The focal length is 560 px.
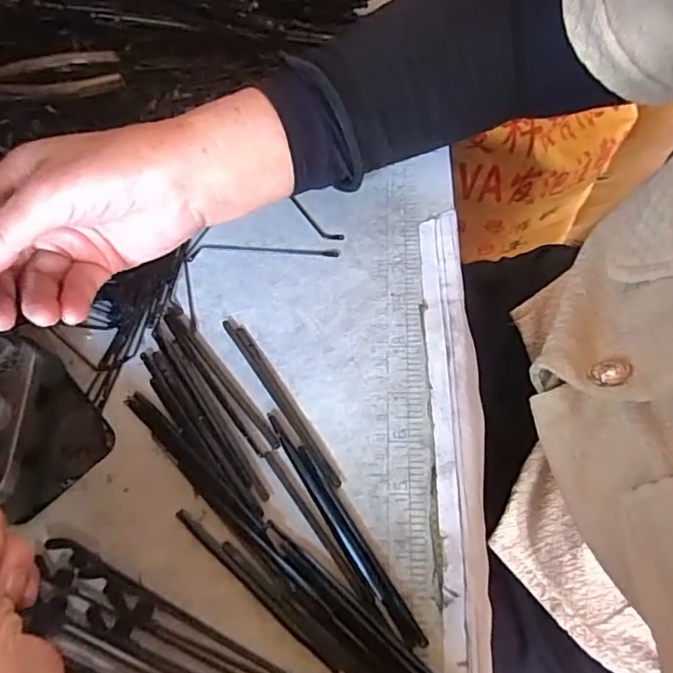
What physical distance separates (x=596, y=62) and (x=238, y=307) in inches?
8.71

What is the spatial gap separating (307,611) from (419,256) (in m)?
0.190

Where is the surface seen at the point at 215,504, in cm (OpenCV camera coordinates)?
(-5.8, 8.1, 27.1)

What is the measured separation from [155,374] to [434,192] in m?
0.190

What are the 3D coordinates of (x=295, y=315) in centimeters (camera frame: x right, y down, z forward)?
(-2.3, -1.2, 30.8)

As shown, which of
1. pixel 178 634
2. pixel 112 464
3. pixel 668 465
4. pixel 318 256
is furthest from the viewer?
pixel 318 256

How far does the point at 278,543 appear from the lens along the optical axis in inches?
10.25

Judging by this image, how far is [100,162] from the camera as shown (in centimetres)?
24.3

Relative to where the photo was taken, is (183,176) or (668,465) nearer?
(668,465)

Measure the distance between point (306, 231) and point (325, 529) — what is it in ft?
0.539

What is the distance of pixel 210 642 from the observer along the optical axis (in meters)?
0.248

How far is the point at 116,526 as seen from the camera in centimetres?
27.0

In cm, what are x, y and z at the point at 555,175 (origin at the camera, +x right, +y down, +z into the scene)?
(24.8, -18.2, 63.7)

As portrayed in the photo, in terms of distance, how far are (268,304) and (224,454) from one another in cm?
8.5

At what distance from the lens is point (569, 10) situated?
27.2 centimetres

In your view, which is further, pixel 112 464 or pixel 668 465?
pixel 112 464

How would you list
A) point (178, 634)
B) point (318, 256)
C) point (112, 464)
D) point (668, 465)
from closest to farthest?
1. point (668, 465)
2. point (178, 634)
3. point (112, 464)
4. point (318, 256)

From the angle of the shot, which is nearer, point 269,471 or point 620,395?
point 620,395

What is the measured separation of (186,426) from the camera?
0.284 meters

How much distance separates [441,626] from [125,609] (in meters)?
0.141

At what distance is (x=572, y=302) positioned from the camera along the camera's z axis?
28.3 cm

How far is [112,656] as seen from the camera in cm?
24.7

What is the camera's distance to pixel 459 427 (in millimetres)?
275
